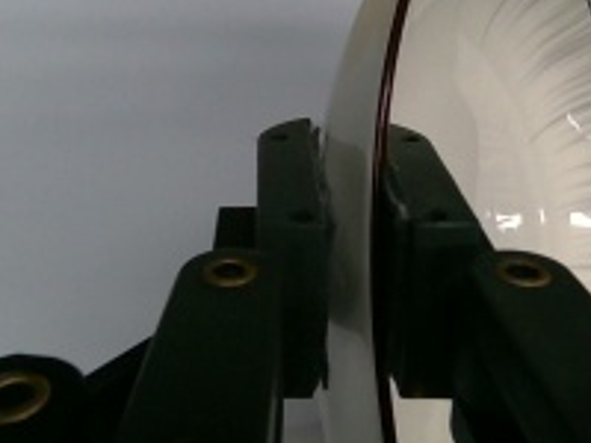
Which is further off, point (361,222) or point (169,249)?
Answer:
Point (169,249).
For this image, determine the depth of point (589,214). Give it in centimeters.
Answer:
~21.2 cm.
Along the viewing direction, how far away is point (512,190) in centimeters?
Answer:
~20.3 cm.
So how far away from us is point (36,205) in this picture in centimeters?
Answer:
~21.5 cm.
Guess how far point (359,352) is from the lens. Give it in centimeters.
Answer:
~9.0 cm.
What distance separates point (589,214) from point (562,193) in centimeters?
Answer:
~1.1 cm.
